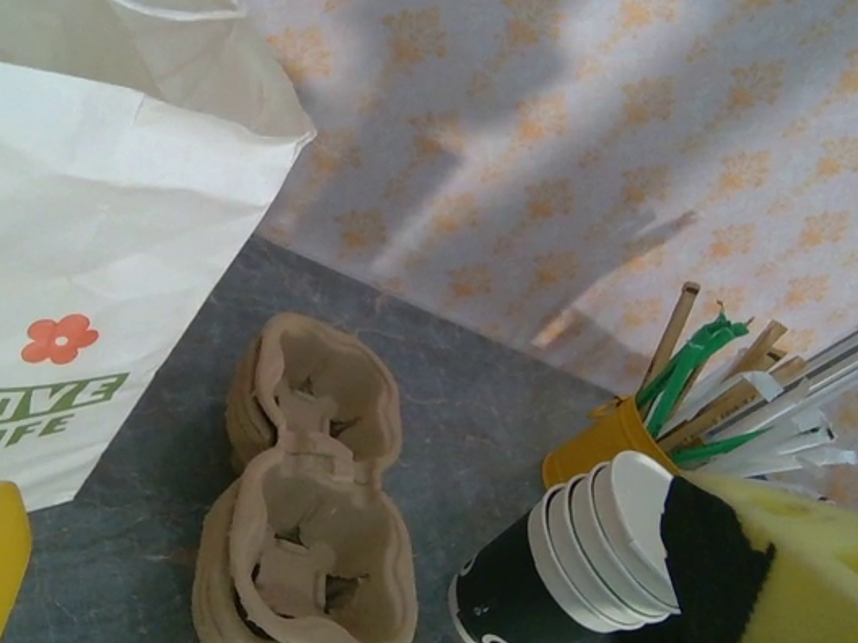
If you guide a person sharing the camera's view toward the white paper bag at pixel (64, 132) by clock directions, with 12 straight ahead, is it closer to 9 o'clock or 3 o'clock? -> 9 o'clock
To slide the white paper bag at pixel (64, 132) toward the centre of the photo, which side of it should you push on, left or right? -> Left
